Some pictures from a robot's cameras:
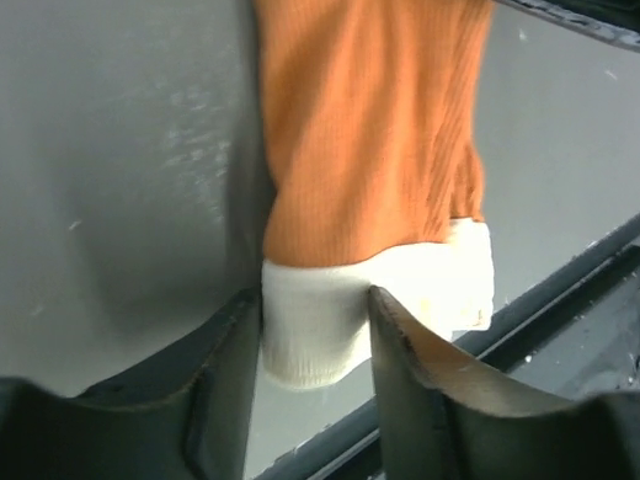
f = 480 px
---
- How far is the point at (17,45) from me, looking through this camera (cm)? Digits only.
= 10.1
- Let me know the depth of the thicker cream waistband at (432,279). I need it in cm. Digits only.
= 16.0
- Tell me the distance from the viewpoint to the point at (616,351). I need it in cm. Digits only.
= 31.6
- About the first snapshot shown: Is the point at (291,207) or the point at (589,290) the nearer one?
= point at (291,207)
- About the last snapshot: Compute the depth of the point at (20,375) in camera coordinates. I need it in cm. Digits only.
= 11.8
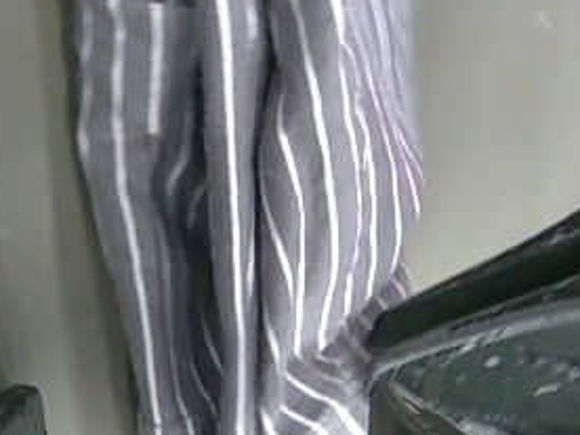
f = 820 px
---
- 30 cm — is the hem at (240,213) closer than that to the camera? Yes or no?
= Yes.
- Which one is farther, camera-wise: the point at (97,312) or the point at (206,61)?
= point at (97,312)
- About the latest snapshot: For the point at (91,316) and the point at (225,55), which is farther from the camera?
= point at (91,316)
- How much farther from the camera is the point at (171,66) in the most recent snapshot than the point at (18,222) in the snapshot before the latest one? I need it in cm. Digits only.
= 3.0
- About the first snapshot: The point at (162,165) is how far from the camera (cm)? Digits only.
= 12.6
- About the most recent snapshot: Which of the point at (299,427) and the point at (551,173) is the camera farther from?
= point at (551,173)
